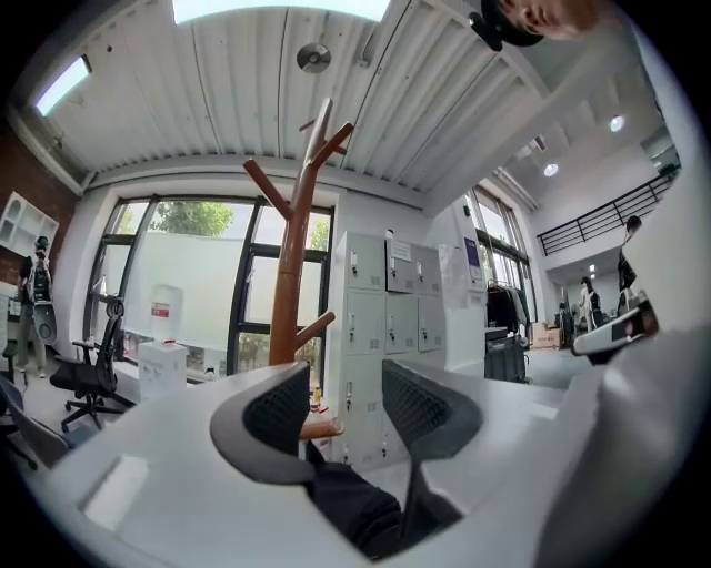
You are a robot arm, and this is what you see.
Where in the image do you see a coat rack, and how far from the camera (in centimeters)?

(292, 277), 20 centimetres

